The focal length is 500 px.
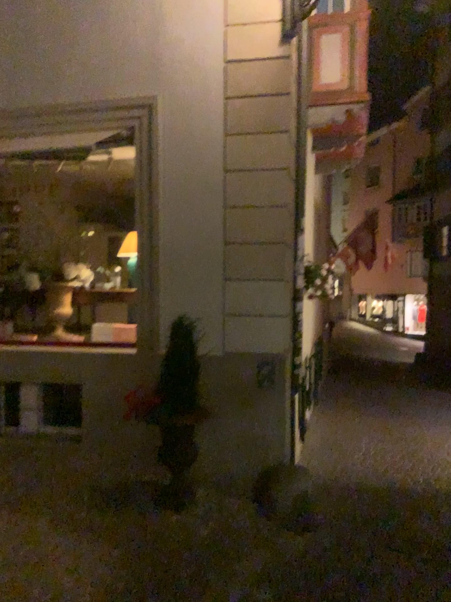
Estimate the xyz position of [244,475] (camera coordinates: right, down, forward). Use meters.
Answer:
(0.17, 1.58, 4.42)

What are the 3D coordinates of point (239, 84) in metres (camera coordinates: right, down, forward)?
(0.13, -1.82, 4.37)

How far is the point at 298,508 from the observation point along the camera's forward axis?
4090mm

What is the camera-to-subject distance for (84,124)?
4652 millimetres

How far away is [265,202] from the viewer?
4.37m

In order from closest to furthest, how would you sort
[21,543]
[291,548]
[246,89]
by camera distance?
[21,543]
[291,548]
[246,89]

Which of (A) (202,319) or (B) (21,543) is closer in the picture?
(B) (21,543)

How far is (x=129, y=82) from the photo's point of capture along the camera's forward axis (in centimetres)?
457

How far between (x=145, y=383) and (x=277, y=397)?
1.21 m

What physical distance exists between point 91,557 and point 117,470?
4.26 ft

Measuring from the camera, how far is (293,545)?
3.70 metres

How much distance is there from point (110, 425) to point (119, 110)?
289 cm

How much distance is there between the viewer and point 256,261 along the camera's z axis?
4375 millimetres

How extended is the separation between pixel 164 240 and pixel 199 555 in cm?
254

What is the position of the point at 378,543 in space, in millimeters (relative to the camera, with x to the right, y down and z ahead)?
(1159, 1875, 3803)

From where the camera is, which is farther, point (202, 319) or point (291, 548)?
point (202, 319)

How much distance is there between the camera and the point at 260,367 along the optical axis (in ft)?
14.3

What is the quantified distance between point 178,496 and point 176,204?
2468mm

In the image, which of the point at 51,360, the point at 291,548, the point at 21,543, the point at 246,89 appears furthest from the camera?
the point at 51,360

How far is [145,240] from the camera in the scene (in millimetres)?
4555

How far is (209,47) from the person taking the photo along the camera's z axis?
14.5ft

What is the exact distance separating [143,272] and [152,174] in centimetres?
89

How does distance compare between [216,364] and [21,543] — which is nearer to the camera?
[21,543]
